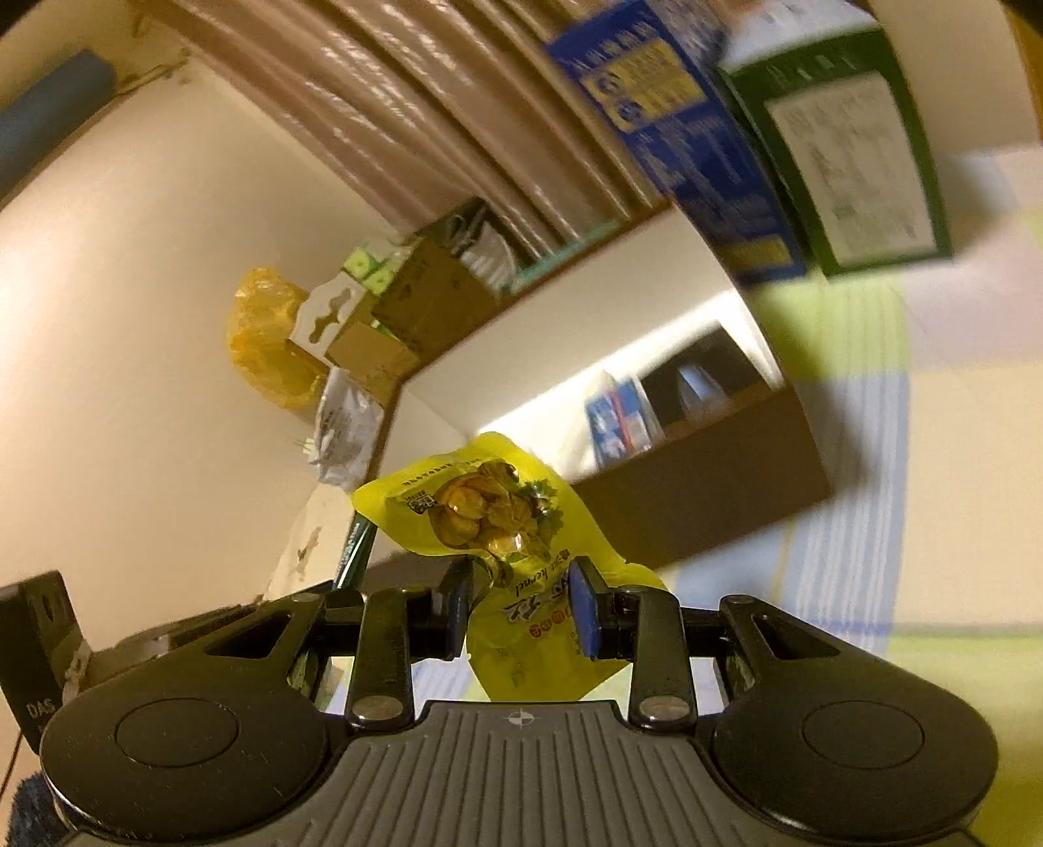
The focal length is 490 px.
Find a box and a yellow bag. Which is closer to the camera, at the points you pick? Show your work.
Box: at (643, 57), depth: about 24.2 cm
Yellow bag: at (490, 501), depth: about 13.9 cm
Comparison: 13.9 < 24.2
Answer: yellow bag
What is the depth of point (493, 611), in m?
0.130
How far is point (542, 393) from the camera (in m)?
0.502
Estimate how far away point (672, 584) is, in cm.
29.6
